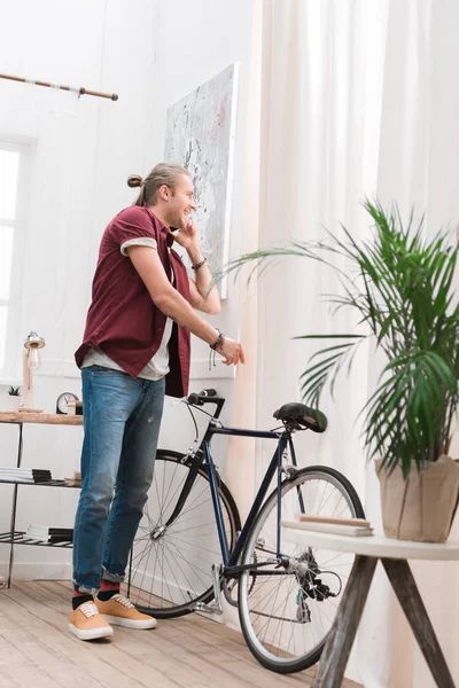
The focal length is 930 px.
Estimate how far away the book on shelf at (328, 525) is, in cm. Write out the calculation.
Endpoints: (292, 522), (372, 528)
Physical size ≈ 15.4 cm
Size in pixels = √((372 − 292)² + (528 − 522)²) = 80 px
Depth = focal length × physical size / size in pixels = 930 × 15.4 / 80 = 179.0 cm
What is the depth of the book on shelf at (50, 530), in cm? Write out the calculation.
Endpoints: (27, 529), (73, 531)
Physical size ≈ 18.7 cm
Size in pixels = √((73 − 27)² + (531 − 529)²) = 46 px
Depth = focal length × physical size / size in pixels = 930 × 18.7 / 46 = 378.1 cm
